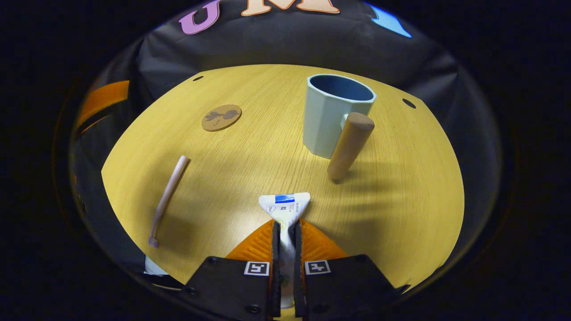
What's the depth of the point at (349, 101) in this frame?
~10.5 cm
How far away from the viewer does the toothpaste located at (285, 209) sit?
~12.8 cm
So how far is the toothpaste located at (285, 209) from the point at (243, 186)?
~7.2 cm
